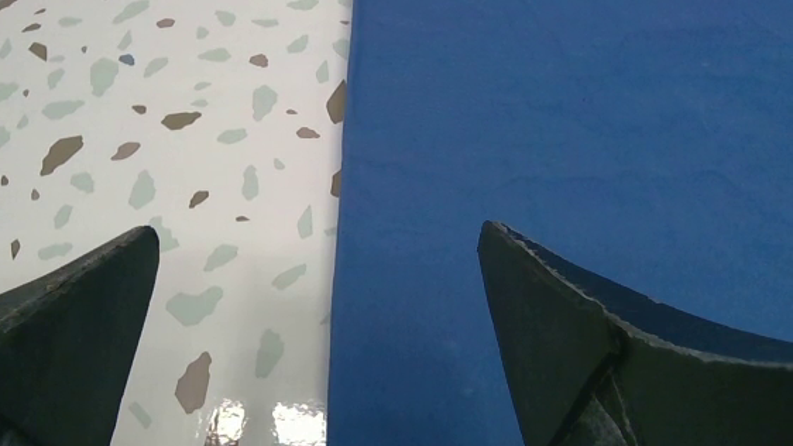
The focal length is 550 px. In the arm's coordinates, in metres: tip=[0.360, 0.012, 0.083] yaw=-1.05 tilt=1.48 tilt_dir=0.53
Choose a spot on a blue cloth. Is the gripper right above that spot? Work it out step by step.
Blue cloth: pixel (572, 50)
Going straight down, the gripper lands at: (343, 324)
Offset right in the image ≈ 0.116 m
Offset up in the image ≈ 0.133 m
Image right, in the arm's axes = (cos(yaw), sin(yaw)) = (cos(-1.05), sin(-1.05)) = (0.498, -0.867)
Image up, in the arm's axes = (-sin(yaw), cos(yaw)) = (0.867, 0.498)
Move = offset right × image right + offset up × image up = 0.116 × (0.498, -0.867) + 0.133 × (0.867, 0.498) = (0.173, -0.034) m
Target = tip + move = (0.360, 0.012) + (0.173, -0.034) = (0.533, -0.022) m
Length of the move = √(0.173² + (-0.034)²) = 0.176 m
Lined up (within 0.02 m)? 0.176 ≥ 0.02, so no
